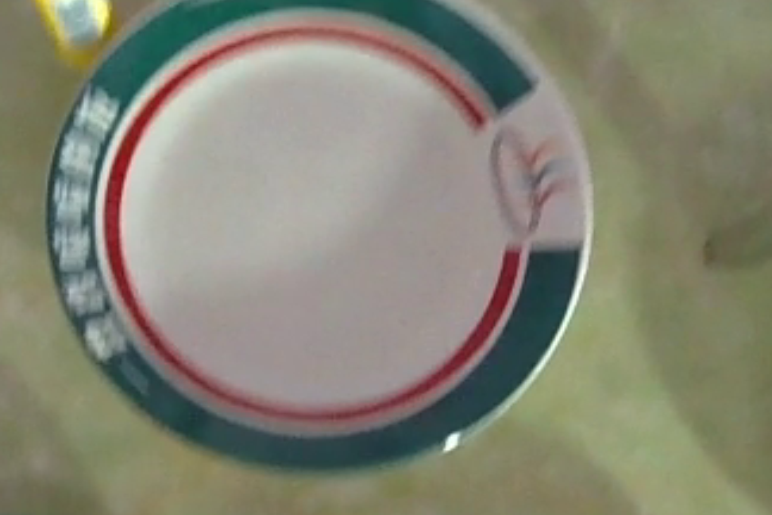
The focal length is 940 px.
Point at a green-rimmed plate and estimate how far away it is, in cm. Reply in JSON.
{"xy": [318, 201], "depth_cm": 36.4}
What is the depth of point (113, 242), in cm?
35.2
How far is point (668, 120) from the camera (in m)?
0.378
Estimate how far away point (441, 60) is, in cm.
37.1
